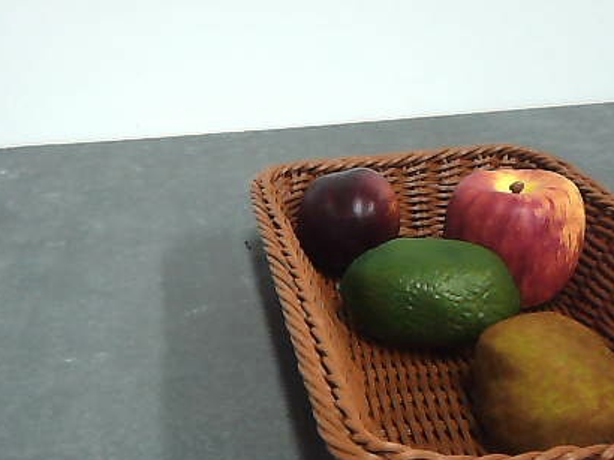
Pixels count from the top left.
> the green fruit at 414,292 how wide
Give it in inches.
2.1
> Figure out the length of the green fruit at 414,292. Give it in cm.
8.3
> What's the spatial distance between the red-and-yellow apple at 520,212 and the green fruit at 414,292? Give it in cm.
7.5
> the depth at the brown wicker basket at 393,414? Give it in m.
0.305
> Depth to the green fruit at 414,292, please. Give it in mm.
318
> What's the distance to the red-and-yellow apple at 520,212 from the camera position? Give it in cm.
34.0
